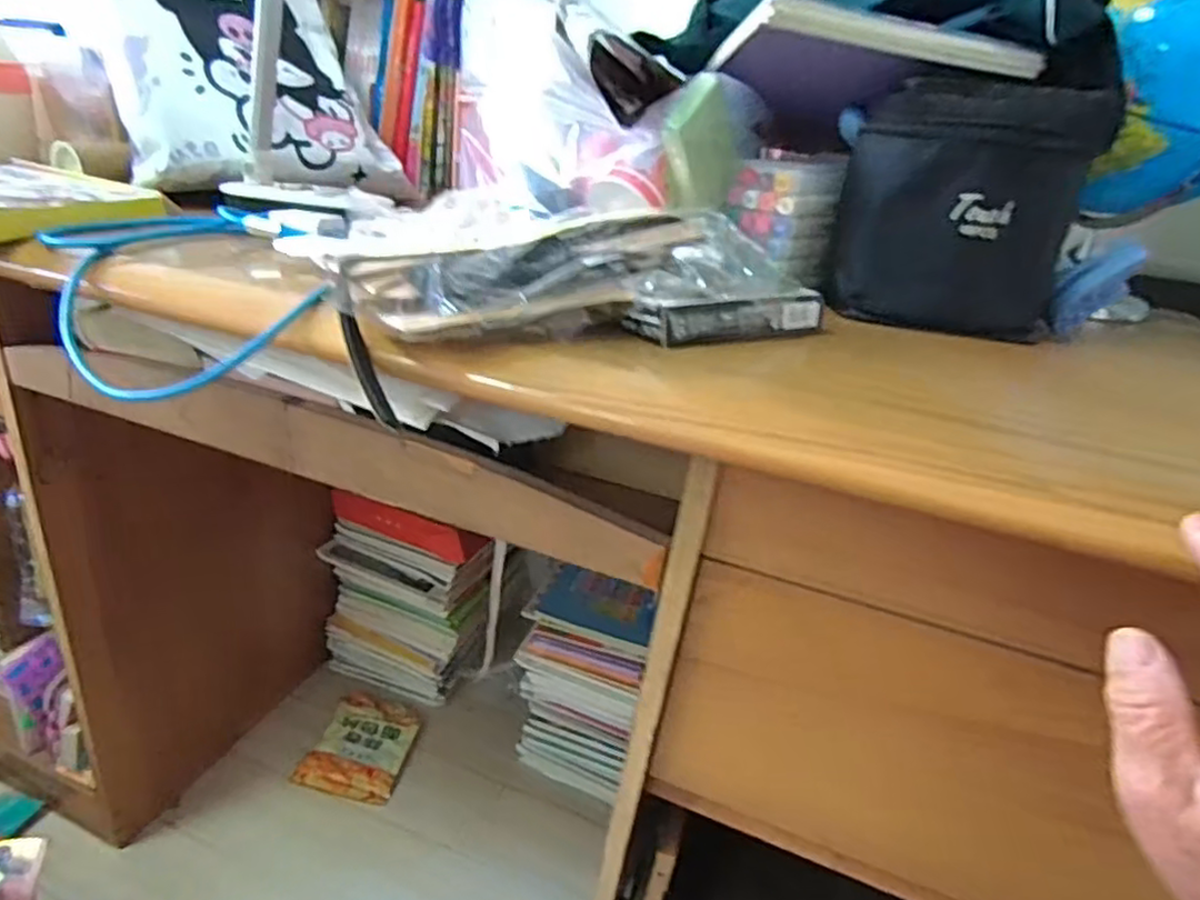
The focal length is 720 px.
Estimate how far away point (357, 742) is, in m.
1.071
